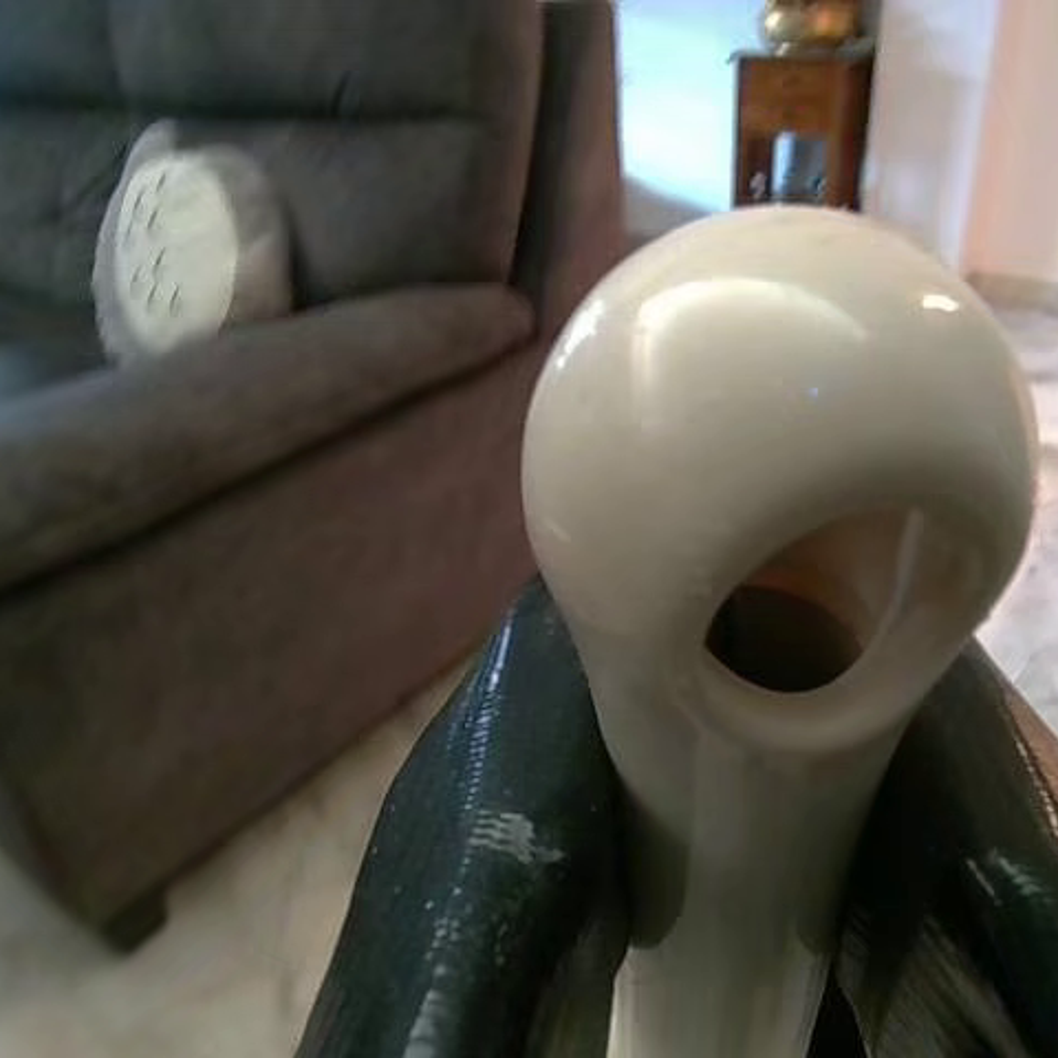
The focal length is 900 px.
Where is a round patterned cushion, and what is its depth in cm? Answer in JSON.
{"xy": [181, 241], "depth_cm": 97.8}
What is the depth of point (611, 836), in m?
0.062
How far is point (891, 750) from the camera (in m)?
0.061
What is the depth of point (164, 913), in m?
0.911
